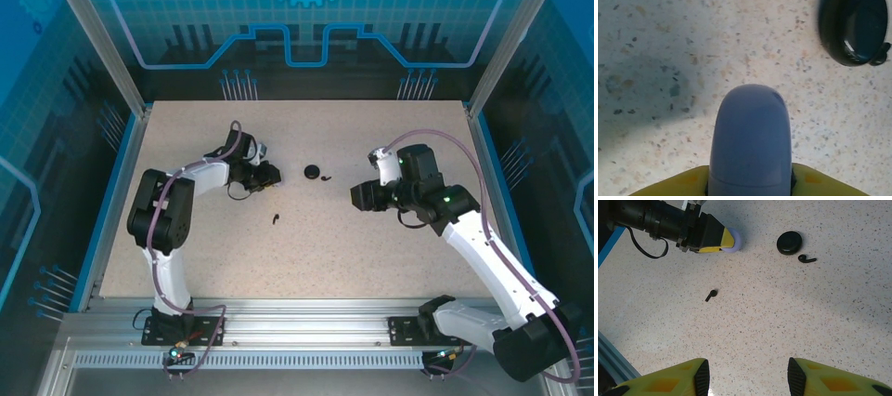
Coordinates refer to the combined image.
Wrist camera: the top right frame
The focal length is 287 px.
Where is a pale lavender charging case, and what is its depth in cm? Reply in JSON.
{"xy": [750, 158], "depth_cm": 6.3}
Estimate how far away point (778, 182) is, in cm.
6.4
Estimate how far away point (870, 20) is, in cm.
16.0
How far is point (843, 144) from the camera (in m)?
0.20
